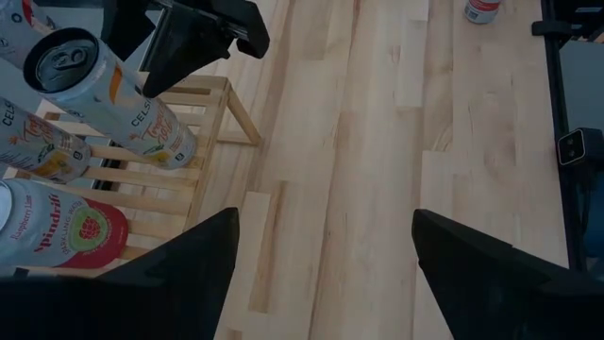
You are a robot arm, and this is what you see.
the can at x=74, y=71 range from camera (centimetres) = 20.9
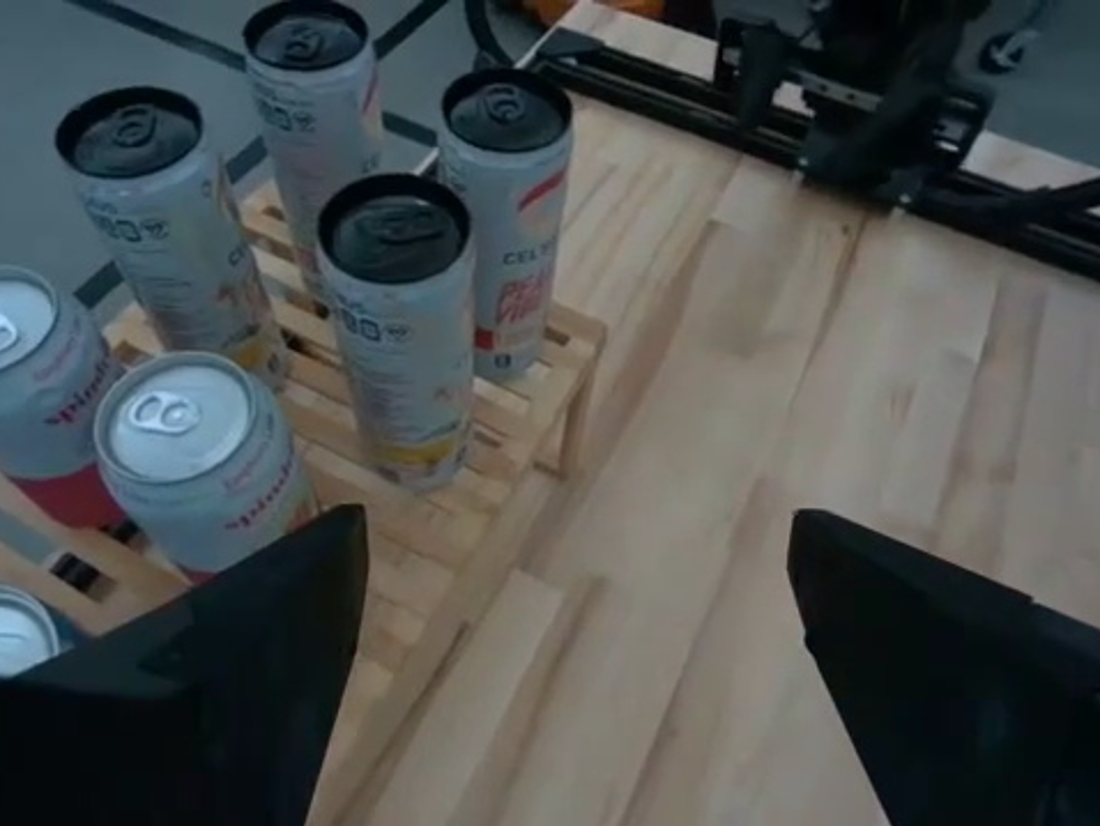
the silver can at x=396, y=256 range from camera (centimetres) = 25.9
